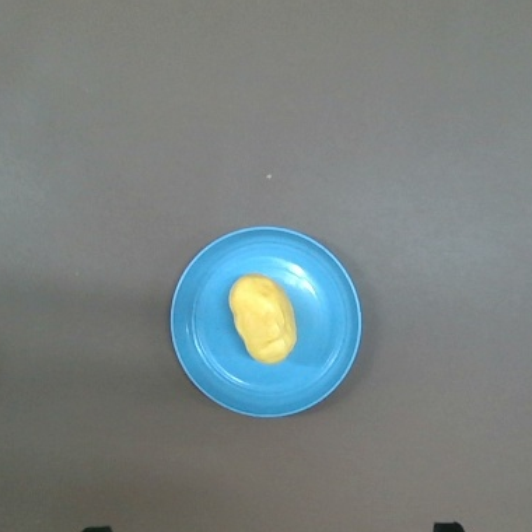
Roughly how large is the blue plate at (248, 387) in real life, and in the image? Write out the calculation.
True size ≈ 19.8 cm
Edges: (266, 227), (266, 416)
Size in the image = 416 - 227 = 189 px
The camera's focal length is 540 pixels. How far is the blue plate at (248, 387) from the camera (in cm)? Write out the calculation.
Distance from the camera = focal length × true size / size in the image = 540 × 19.8 / 189 = 56.6 cm
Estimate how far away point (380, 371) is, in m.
0.58
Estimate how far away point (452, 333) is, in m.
0.57
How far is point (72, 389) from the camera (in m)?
0.60
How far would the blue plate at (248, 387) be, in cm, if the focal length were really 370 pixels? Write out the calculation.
Distance from the camera = focal length × true size / size in the image = 370 × 19.8 / 189 = 38.8 cm
